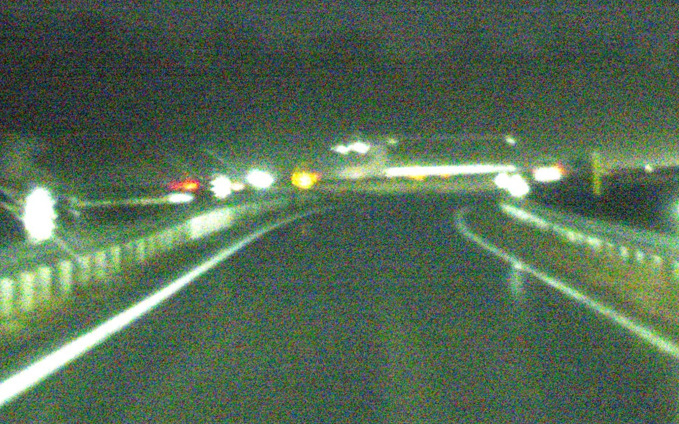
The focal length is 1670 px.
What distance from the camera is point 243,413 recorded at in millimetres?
10657

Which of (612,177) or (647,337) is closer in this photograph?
(647,337)

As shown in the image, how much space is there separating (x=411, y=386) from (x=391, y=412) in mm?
1470

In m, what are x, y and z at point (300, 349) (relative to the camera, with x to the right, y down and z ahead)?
(-0.33, 1.18, 14.57)

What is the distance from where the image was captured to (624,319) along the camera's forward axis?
1780cm

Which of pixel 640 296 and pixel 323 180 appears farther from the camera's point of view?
pixel 323 180

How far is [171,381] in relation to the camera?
40.9 ft

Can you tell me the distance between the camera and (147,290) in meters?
21.7

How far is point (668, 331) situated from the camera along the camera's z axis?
1676 cm

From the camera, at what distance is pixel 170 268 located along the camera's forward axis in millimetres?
26170

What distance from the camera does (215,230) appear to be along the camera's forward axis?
37357 mm

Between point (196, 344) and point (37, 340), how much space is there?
151 cm

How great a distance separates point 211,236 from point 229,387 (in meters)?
24.0

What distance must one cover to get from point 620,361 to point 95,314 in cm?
669

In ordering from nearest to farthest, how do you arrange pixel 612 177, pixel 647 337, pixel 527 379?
1. pixel 527 379
2. pixel 647 337
3. pixel 612 177

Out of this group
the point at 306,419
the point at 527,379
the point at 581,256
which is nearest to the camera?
the point at 306,419

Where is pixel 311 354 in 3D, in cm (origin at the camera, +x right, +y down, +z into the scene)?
(-24, 121, 1434)

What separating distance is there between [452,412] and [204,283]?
12389 millimetres

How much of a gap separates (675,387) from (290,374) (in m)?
2.91

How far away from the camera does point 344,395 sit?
11535 mm

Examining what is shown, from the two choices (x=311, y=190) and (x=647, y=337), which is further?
(x=311, y=190)

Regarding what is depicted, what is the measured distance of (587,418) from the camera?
35.4 feet

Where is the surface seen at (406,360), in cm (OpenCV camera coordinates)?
(57, 124, 1404)
